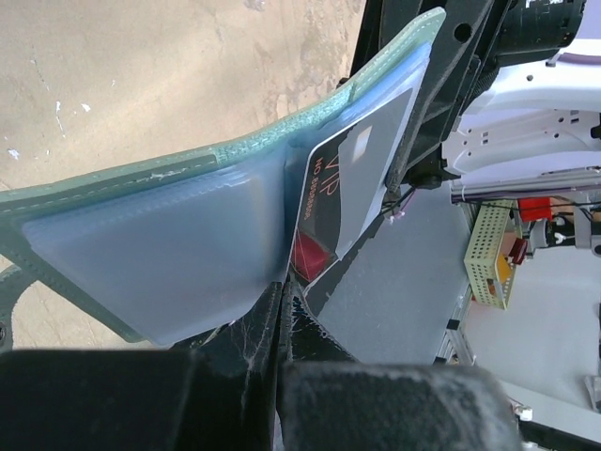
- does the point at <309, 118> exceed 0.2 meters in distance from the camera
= no
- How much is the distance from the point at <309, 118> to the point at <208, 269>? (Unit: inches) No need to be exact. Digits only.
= 2
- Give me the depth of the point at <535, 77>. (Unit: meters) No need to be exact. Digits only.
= 0.31
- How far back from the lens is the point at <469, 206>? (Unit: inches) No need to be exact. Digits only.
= 41
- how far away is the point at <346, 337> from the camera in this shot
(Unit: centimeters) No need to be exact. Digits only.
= 60
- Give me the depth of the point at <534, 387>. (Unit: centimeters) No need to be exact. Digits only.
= 244
